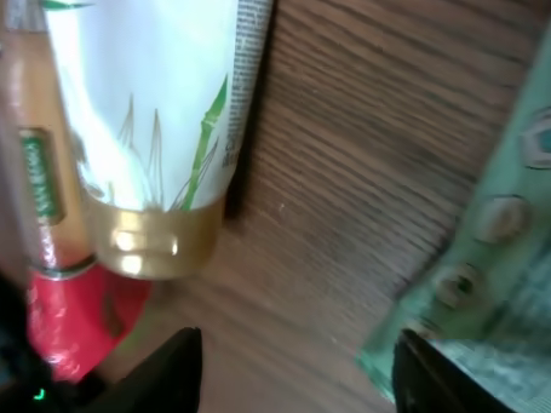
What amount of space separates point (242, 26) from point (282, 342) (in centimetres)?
13.0

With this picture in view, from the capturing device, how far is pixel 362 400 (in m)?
0.160

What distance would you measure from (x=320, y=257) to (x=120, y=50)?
0.095 m

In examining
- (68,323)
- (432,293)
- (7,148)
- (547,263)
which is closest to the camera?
(547,263)

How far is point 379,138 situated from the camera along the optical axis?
118 millimetres

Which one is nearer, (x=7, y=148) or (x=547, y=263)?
(x=547, y=263)

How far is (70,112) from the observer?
0.418 feet

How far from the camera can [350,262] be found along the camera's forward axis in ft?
0.459

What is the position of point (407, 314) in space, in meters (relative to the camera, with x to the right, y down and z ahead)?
(0.045, 0.037, 0.131)

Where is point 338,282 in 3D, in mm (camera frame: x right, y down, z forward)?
(24, 29, 147)

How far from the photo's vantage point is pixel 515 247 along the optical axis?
0.338ft

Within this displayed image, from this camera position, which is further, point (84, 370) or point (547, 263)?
point (84, 370)

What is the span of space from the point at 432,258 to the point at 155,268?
0.097m

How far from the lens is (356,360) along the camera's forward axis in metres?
0.154

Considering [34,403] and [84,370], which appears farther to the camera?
[34,403]

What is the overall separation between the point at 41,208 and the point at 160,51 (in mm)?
74

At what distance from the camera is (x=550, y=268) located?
99 millimetres

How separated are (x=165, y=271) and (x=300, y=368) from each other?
0.077 meters

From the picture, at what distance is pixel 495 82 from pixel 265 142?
7.7 cm

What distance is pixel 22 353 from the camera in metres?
0.329

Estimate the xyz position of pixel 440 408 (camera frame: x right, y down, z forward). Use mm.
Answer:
(28, 34, 64)

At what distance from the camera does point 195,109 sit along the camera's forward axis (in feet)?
0.417

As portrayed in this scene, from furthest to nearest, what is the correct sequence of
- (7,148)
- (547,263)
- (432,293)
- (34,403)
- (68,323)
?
(34,403), (68,323), (7,148), (432,293), (547,263)
